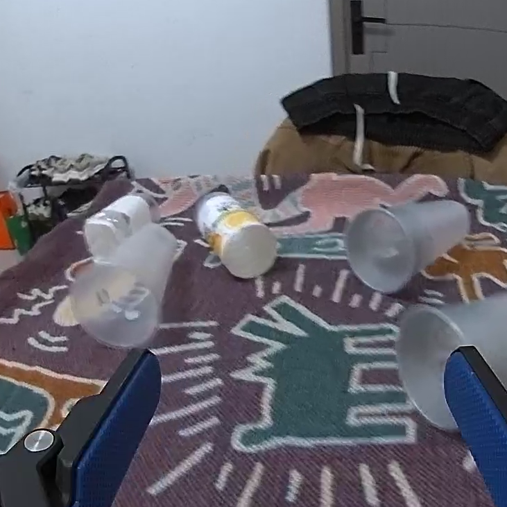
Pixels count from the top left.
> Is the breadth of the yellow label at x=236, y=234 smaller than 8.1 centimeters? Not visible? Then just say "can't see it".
Yes
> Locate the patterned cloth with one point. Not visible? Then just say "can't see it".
x=322, y=463
